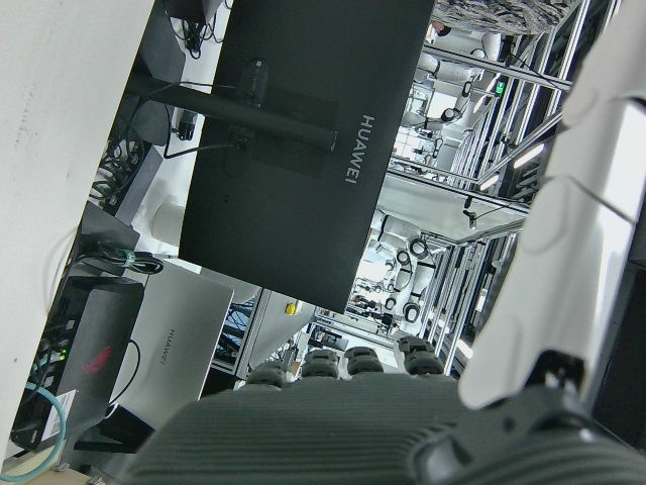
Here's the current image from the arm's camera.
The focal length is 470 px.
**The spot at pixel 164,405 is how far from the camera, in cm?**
Approximately 91.7 centimeters.

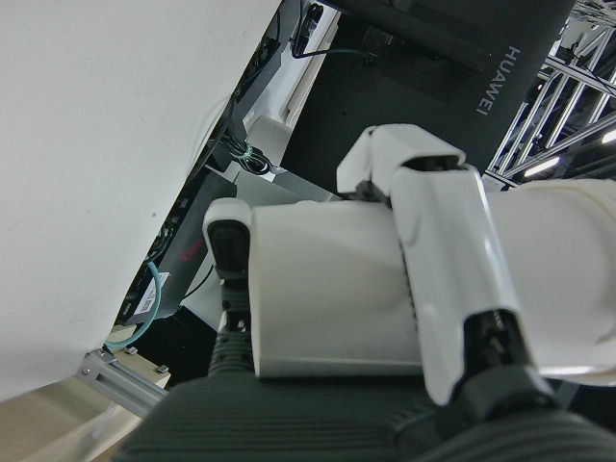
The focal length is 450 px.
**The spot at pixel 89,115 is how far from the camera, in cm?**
Approximately 33.4 centimeters.

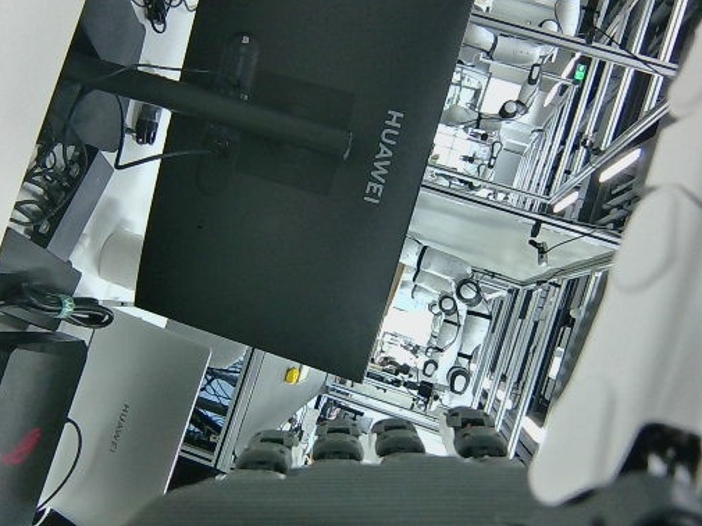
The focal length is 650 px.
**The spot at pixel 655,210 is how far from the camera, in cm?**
Approximately 8.8 centimeters.

